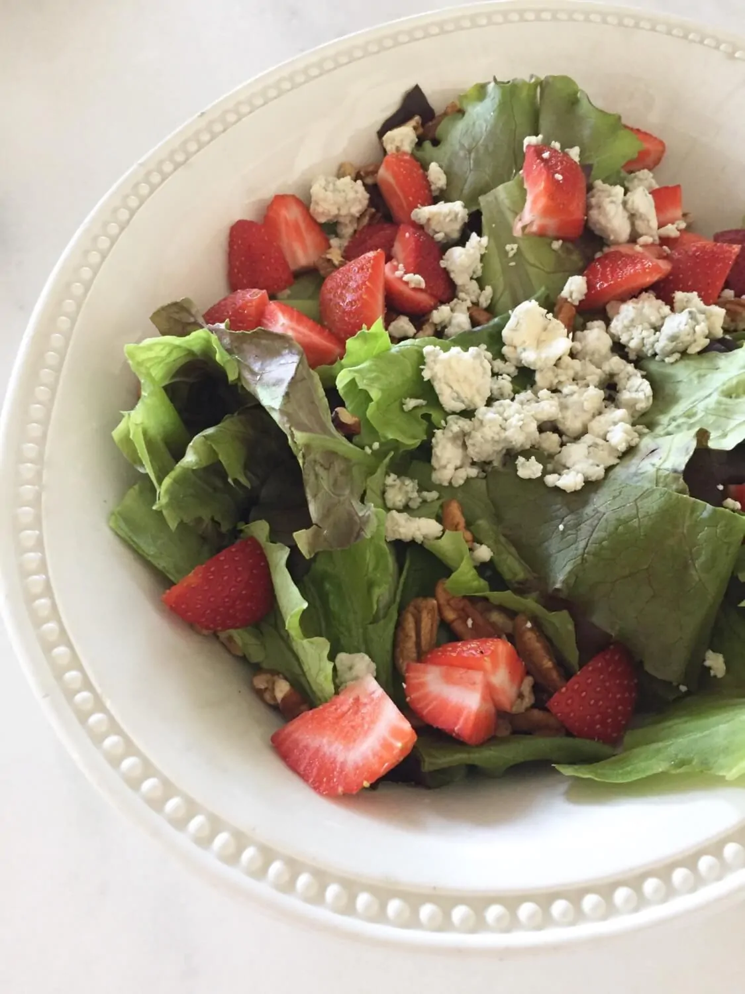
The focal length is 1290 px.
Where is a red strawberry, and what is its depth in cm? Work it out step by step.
Location: (347, 739)
Opposite edges: (286, 763), (404, 717)
Span in pixels = sqrt((404 - 286)^2 + (763 - 717)^2) = 127 px
Actual span ≈ 3.4 cm
Distance = focal length * actual span / span in pixels = 1290 * 3.4 / 127 = 34.5 cm
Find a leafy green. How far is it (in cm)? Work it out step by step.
Location: (307, 437)
Opposite edges: (257, 330), (355, 541)
Span in pixels = sqrt((355 - 257)^2 + (541 - 330)^2) = 233 px
Actual span ≈ 6.5 cm
Distance = focal length * actual span / span in pixels = 1290 * 6.5 / 233 = 36.0 cm
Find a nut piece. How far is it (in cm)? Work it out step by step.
Location: (538, 654)
Opposite edges: (516, 616), (555, 692)
Span in pixels = sqrt((555 - 516)^2 + (692 - 616)^2) = 85 px
Actual span ≈ 2.5 cm
Distance = focal length * actual span / span in pixels = 1290 * 2.5 / 85 = 37.9 cm
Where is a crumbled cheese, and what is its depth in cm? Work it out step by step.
Location: (534, 337)
Opposite edges: (510, 316), (559, 358)
Span in pixels = sqrt((559 - 510)^2 + (358 - 316)^2) = 65 px
Actual span ≈ 2.0 cm
Distance = focal length * actual span / span in pixels = 1290 * 2.0 / 65 = 39.7 cm
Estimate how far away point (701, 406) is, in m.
0.39
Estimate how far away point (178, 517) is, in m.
0.37
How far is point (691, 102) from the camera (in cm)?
45.8
